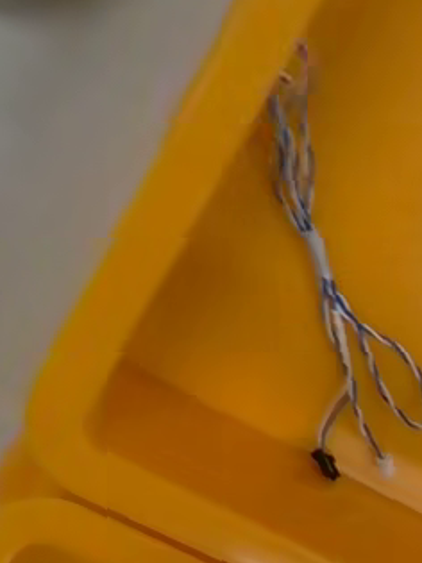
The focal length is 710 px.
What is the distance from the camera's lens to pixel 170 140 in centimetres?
17.0

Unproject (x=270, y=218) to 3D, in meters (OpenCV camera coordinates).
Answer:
(0.020, -0.020, 0.241)

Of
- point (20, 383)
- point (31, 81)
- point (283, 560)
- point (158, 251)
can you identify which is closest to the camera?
point (158, 251)

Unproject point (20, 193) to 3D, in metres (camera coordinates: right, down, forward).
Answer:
(-0.063, -0.029, 0.234)

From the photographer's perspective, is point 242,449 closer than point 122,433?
No

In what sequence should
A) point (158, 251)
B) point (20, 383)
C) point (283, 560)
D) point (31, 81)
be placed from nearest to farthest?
1. point (158, 251)
2. point (283, 560)
3. point (31, 81)
4. point (20, 383)

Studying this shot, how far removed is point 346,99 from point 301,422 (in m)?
0.113

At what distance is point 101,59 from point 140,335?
0.091 meters

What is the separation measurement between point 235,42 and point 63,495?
0.125 meters

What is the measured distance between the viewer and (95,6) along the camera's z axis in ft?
0.736

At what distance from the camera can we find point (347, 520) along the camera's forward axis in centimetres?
23.4

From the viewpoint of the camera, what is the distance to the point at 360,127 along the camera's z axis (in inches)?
9.33

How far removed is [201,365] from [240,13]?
124 millimetres

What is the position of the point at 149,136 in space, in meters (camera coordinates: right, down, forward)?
(-0.020, -0.047, 0.234)

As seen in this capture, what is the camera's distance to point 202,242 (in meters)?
0.241

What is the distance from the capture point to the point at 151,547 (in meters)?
0.192

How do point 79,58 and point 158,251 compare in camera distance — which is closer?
point 158,251

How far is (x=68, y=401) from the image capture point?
0.592 ft

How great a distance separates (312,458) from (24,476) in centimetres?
10.6

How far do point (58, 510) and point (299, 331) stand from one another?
107mm

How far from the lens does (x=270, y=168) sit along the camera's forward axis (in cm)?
23.6

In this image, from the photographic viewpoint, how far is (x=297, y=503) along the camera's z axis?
225mm
